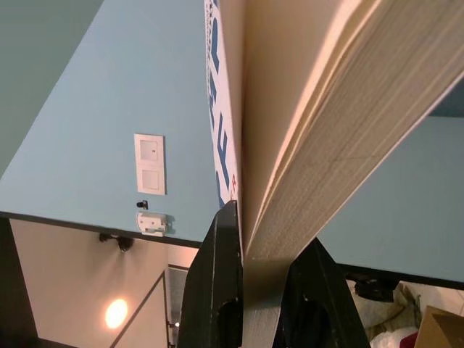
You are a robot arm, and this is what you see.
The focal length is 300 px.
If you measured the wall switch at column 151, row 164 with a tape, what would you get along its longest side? Roughly 15.2 centimetres at its longest.
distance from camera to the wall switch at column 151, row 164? I'd say 75.6 centimetres.
